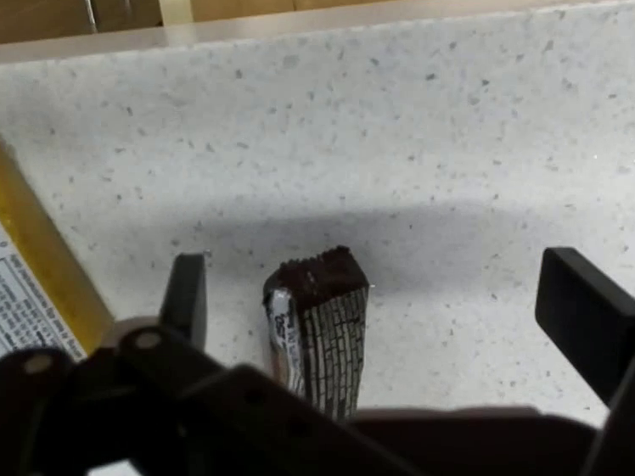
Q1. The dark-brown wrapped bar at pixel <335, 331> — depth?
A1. 207 millimetres

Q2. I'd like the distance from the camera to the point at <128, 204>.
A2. 208 millimetres

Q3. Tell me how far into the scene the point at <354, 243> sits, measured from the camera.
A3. 219 millimetres

